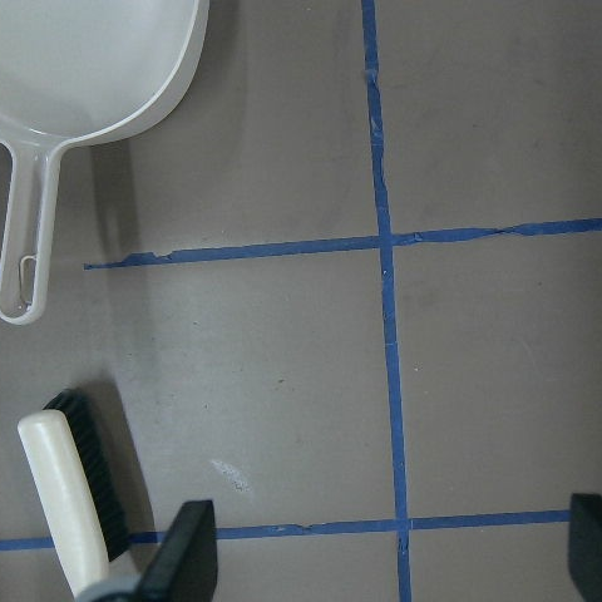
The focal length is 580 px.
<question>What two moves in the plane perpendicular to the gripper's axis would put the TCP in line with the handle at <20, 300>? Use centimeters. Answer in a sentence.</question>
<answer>In the gripper's own frame, pointing the fingers straight at the handle at <20, 300> calls for a shift of 24.0 cm to the left and 3.0 cm up.</answer>
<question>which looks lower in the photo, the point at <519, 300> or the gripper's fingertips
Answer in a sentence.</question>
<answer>The gripper's fingertips are lower in the photo.</answer>
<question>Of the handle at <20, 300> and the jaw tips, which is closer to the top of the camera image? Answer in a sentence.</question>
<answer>The handle at <20, 300> is closer to the top edge than the jaw tips.</answer>
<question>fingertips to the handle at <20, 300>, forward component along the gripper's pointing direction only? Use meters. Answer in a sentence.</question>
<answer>The fingertips would draw level with the handle at <20, 300> after a forward move of 0.252 m.</answer>
